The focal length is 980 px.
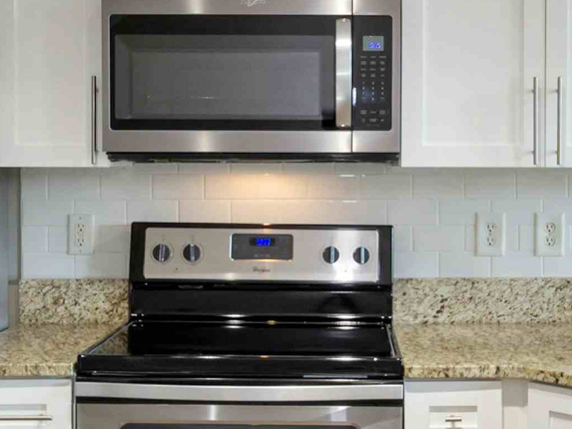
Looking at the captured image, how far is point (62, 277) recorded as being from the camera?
271cm

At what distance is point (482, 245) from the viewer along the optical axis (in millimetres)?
2652

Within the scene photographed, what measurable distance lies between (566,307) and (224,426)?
1097mm

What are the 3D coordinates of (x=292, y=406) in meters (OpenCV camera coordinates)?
(0.02, 0.40, 2.02)

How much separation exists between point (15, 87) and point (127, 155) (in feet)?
1.00

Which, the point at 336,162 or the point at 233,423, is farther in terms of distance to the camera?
the point at 336,162

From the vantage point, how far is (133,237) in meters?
2.66

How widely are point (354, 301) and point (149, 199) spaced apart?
24.6 inches

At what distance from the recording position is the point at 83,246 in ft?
8.90

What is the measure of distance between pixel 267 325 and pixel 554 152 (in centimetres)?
86

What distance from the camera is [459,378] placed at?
6.60ft

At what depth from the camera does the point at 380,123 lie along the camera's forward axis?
2.30 metres

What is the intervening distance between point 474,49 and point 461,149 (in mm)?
237

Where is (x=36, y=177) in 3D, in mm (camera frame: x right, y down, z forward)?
(-678, -98, 2725)

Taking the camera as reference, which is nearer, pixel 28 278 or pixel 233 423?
pixel 233 423

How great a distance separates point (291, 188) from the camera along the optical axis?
2.66 m

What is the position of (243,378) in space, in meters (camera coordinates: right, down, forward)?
(-0.09, 0.34, 2.02)

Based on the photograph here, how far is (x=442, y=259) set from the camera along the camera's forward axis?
8.72 ft

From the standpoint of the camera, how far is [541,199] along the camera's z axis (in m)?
2.64

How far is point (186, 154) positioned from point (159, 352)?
19.1 inches
